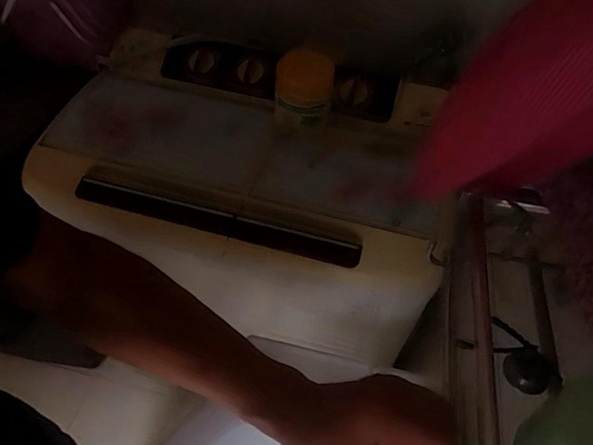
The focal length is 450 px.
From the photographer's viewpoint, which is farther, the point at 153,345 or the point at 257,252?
the point at 257,252

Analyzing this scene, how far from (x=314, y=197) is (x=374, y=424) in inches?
24.14

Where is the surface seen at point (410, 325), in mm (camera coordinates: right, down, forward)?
(203, 182, 801)

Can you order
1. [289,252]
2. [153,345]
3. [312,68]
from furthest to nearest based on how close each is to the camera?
1. [312,68]
2. [289,252]
3. [153,345]

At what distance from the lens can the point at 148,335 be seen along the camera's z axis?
14.60 inches

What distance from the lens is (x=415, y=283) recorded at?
2.465ft

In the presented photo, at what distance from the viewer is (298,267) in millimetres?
767

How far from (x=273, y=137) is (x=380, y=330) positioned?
42.0 cm

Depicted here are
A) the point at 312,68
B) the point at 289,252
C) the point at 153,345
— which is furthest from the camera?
the point at 312,68

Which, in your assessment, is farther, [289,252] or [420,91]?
[420,91]

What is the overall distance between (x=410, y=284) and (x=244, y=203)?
0.318 metres

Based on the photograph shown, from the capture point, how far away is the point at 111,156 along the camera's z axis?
2.842ft

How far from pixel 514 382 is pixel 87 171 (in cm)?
75.8

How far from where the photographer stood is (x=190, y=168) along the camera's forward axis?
865 mm

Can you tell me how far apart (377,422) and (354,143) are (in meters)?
0.661

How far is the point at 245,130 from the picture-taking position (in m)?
0.919

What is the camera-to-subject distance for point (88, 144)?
0.893 m

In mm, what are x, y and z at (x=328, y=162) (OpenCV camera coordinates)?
(62, -117, 883)

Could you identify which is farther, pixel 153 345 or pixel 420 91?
pixel 420 91

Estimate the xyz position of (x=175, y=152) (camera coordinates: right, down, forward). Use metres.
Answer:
(-0.241, -0.139, 0.892)

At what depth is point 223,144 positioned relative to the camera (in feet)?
2.998

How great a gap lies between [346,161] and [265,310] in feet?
1.070

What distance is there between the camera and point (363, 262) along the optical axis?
754 millimetres
